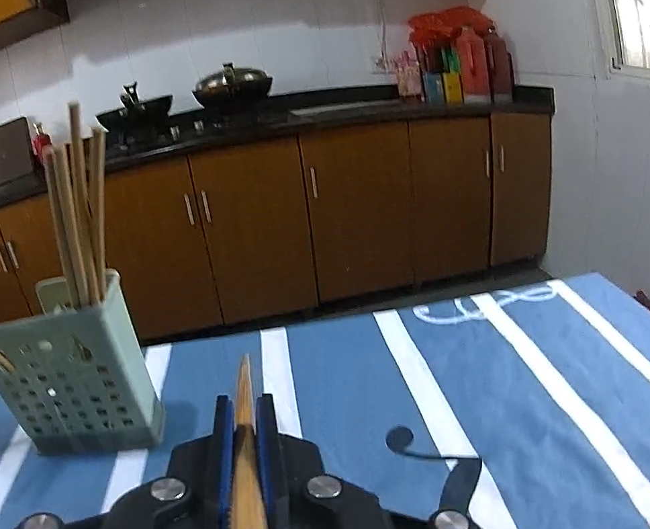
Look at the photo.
**If you measured straight from point (140, 176) to point (183, 325) with a ruler, what would you get, in metres?**
0.61

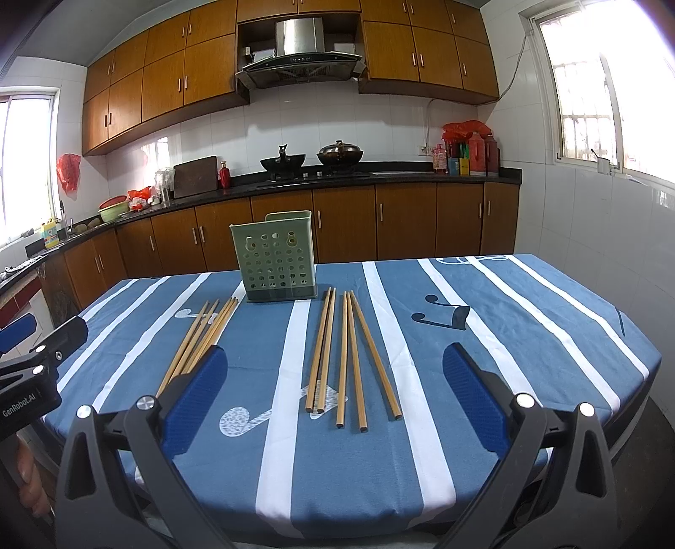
**If you measured straight from point (315, 212) to point (216, 343) with a ruler, what would you get, in metres?**
1.29

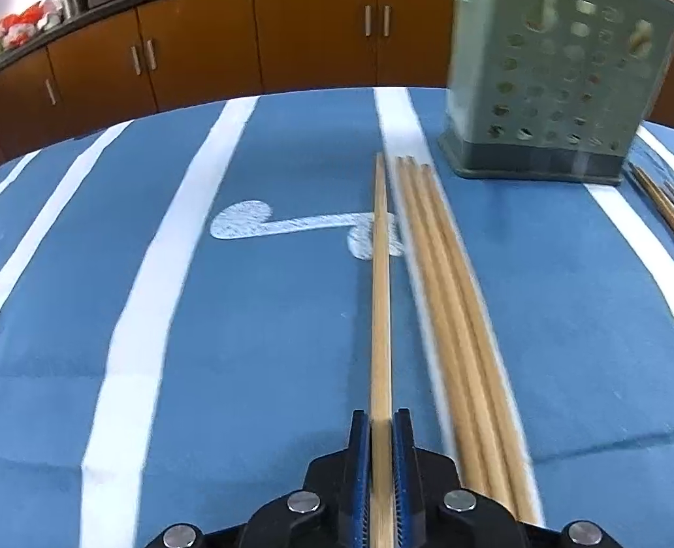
**If you measured straight from point (282, 211) to point (576, 45) with a ruler, what would you get, in metres?**
0.19

